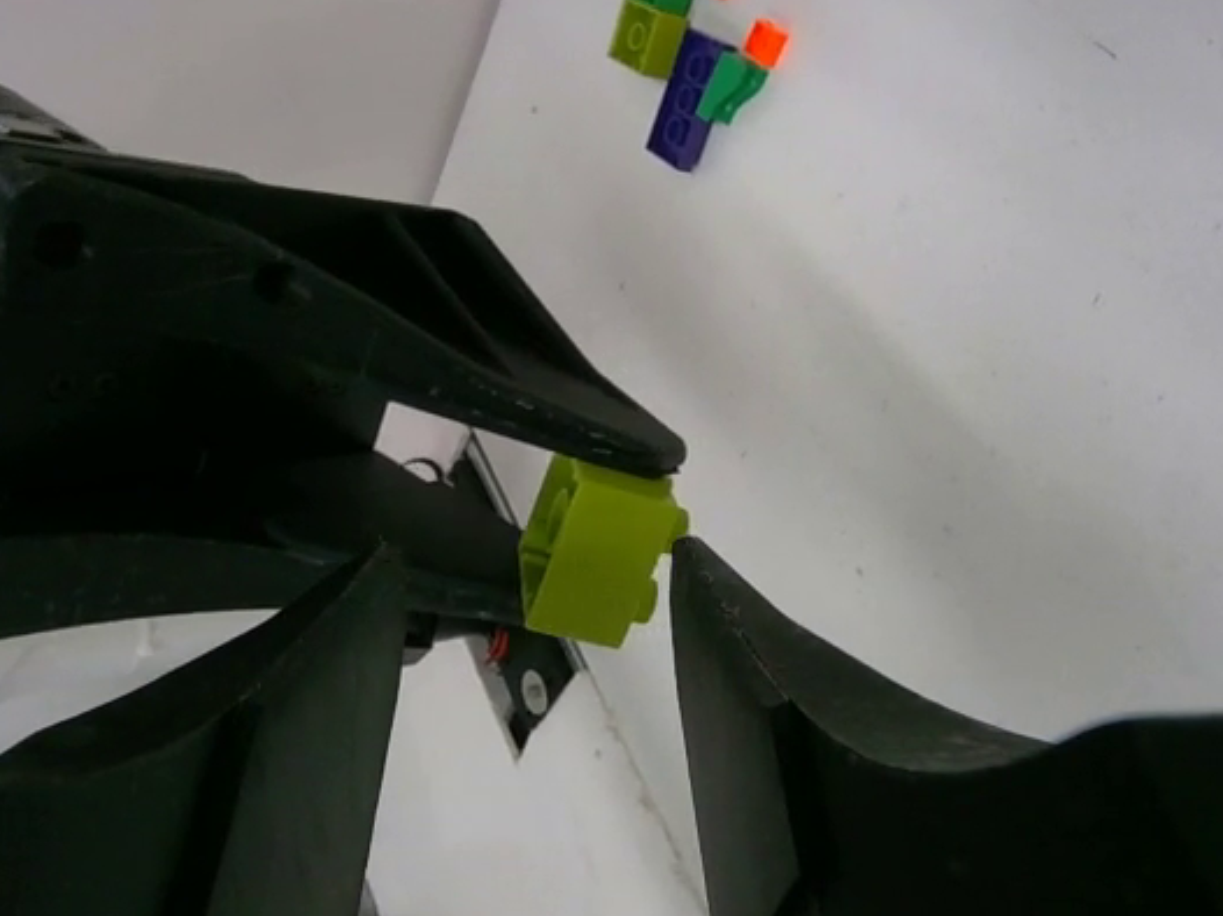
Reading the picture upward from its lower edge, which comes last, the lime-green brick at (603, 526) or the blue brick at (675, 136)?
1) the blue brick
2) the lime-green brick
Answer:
1
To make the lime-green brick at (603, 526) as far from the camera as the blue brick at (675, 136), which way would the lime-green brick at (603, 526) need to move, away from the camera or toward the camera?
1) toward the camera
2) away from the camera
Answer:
2
